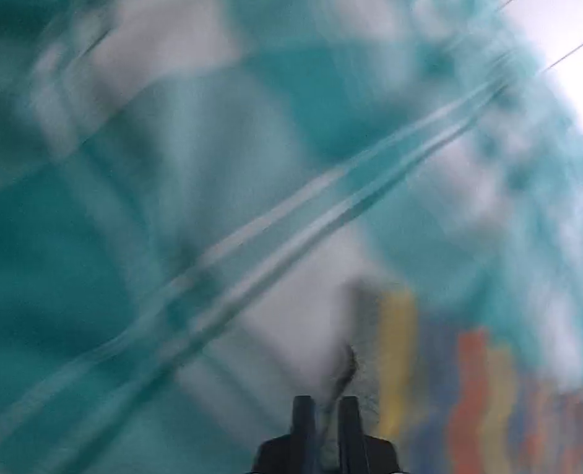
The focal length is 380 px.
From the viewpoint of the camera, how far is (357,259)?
16.7cm

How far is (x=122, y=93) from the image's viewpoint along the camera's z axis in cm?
12.1

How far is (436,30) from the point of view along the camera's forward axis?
13.46 inches

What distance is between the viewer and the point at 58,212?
0.346 ft

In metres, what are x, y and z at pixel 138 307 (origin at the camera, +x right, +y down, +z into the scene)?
(-0.048, 0.020, 0.110)

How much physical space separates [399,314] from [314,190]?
0.067 m

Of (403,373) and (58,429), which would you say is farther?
(403,373)

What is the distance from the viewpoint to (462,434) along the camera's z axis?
0.498ft

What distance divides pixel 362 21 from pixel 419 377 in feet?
0.707

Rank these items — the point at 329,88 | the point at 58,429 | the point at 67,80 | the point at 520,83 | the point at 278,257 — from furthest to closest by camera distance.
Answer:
the point at 520,83 > the point at 329,88 > the point at 278,257 > the point at 67,80 > the point at 58,429

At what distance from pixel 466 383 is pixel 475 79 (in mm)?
350

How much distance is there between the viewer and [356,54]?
0.211 meters

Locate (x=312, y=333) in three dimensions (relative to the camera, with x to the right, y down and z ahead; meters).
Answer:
(0.008, 0.036, 0.141)

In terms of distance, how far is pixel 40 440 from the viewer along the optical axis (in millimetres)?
77

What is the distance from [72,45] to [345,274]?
14.1 cm

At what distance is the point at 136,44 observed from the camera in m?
0.120

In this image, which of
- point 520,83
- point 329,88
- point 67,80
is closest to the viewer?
point 67,80

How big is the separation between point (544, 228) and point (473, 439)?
0.840 feet

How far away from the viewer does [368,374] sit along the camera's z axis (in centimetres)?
14.3

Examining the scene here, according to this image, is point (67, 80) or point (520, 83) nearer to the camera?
point (67, 80)

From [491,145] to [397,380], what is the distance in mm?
256

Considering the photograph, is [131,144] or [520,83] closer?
[131,144]

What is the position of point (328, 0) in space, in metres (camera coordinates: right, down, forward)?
(0.018, -0.140, 0.193)
